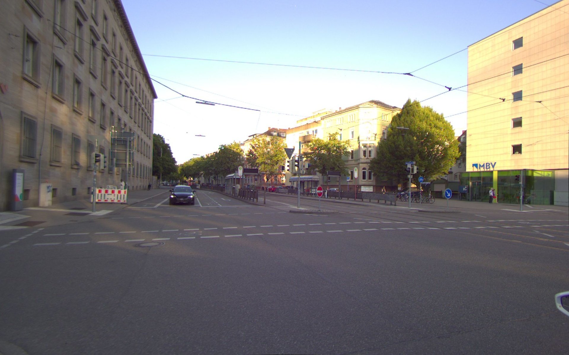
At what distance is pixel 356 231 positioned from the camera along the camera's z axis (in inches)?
369

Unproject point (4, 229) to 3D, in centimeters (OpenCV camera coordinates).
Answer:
(-905, 154, 935)

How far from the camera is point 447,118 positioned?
46117 mm

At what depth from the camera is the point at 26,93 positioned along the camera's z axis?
1528 centimetres

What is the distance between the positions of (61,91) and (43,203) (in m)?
7.54

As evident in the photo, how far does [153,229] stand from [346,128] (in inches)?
2031

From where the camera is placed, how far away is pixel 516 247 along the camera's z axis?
717 centimetres

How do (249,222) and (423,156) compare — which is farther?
(423,156)

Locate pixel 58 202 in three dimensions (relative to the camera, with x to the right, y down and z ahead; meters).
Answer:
(-13.77, 1.31, 17.62)

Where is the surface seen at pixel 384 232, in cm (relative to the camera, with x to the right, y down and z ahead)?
(314, 162, 935)

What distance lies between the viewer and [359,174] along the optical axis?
53126 mm

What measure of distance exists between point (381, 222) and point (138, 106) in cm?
4808

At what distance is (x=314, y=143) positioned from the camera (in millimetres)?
52978

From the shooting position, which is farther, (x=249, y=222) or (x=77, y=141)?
(x=77, y=141)

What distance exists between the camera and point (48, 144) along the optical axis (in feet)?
58.4

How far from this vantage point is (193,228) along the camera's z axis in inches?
386

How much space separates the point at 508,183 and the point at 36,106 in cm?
4375

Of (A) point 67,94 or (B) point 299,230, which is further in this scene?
(A) point 67,94

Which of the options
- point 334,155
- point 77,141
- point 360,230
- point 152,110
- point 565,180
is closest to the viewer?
point 360,230

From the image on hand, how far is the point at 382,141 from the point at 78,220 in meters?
43.5

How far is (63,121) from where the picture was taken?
1989 centimetres

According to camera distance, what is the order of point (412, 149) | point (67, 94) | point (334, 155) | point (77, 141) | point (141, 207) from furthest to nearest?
1. point (334, 155)
2. point (412, 149)
3. point (77, 141)
4. point (67, 94)
5. point (141, 207)

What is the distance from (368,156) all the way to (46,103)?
4591cm
